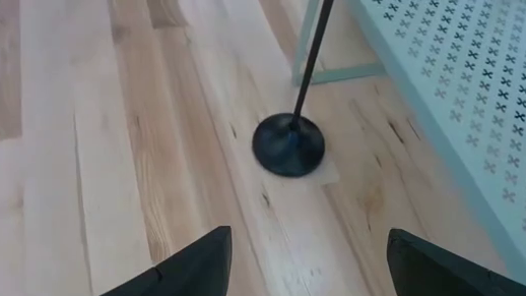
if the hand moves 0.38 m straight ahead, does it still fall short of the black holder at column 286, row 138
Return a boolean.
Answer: false
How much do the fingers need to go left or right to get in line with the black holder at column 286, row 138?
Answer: left: 0.004 m
